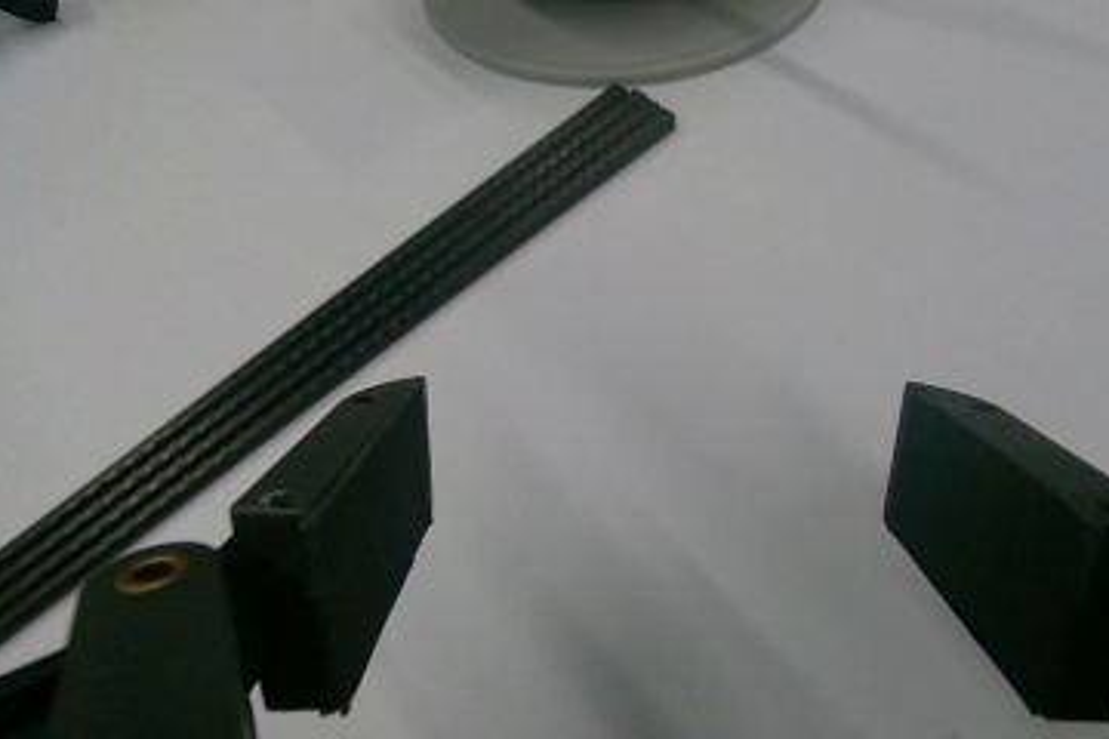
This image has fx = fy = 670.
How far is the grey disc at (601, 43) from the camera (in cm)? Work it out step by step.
True span ≈ 11.4 cm
Edges: (448, 43), (771, 43)
Apparent span = 771 - 448 = 323 px
Depth = focal length · true span / apparent span = 670 · 11.4 / 323 = 23.6 cm
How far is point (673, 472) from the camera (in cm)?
15.1
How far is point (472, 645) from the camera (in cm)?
13.6
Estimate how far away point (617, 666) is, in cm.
13.2
